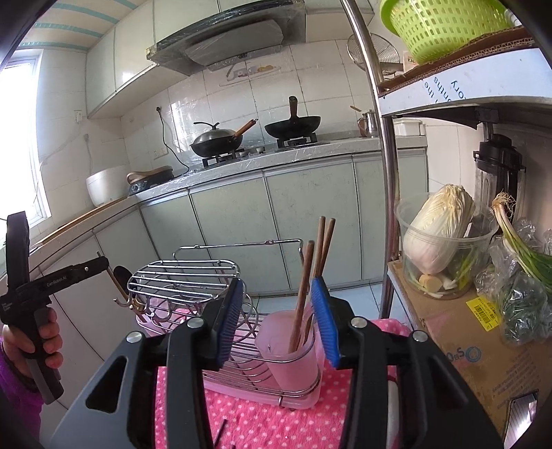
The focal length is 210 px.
dist the point at (329,330) to the pink cup @ (293,359) = 124 millimeters.
the pink cup @ (293,359)/the metal shelf @ (386,172) farther from lens = The metal shelf.
more distant: the point at (208,255) or the pink tray @ (300,397) = The point at (208,255).
estimated 3D distance, the pink tray @ (300,397) to the metal shelf @ (386,172) = 457 millimeters.
dist the point at (208,255) to the point at (195,117) = 1034 millimeters.
